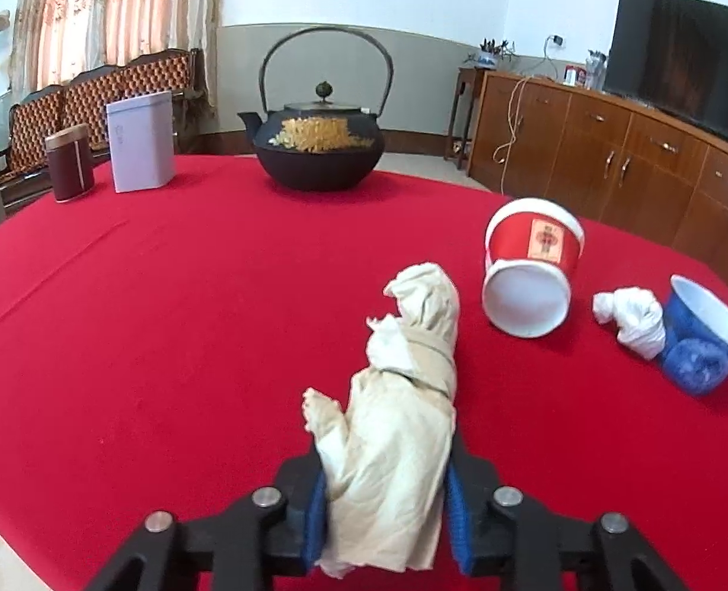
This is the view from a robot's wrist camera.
Nearer to camera: the surface at [259, 444], or the surface at [206, 337]?
the surface at [259, 444]
Quick check: how far is the surface at [615, 259] from the surface at [525, 376]? In inches, please.
10.5 inches
Looking at this photo, what's the depth of the surface at [482, 437]? In inches, please.
5.7 inches
How far back from the surface at [525, 376] is the surface at [615, 259] along the optical axis? In inches, please.
6.2 inches
Is the surface at [83, 227] or the surface at [511, 41] the nearer one?
the surface at [83, 227]
Calculate the distance from the surface at [511, 41] to the surface at [259, 444]. In inches, please.
120.0 inches
What's the 3D distance the surface at [83, 227] to the surface at [206, 337]? In inches, please.
10.7 inches
